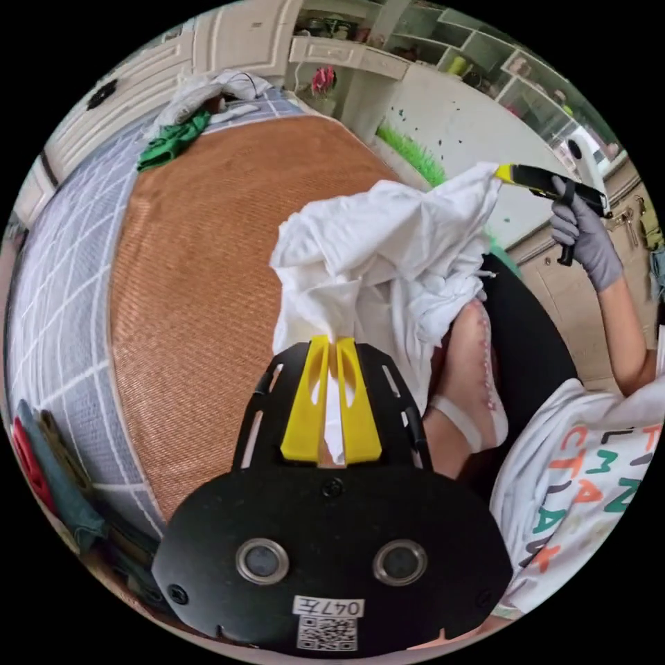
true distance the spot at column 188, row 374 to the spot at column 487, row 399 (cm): 46.1
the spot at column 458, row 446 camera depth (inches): 8.7
